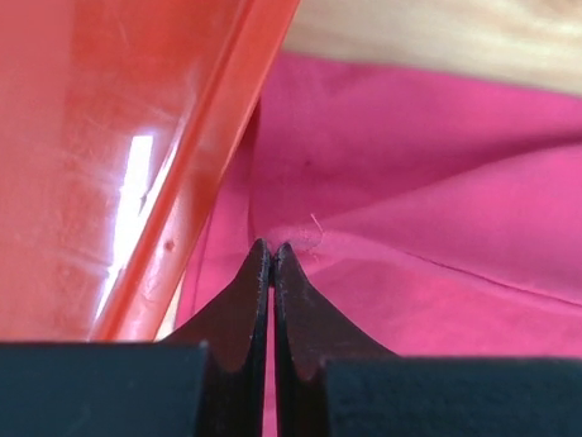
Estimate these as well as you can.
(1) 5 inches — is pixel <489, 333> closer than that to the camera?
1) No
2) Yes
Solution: 1
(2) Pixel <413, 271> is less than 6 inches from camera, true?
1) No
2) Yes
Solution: 1
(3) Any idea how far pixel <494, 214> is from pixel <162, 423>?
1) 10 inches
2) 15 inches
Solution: 1
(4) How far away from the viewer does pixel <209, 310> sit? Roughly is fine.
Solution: 4 inches
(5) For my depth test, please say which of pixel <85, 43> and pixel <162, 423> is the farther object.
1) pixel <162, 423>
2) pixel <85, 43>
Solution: 2
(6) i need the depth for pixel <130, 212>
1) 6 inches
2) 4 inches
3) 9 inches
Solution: 3
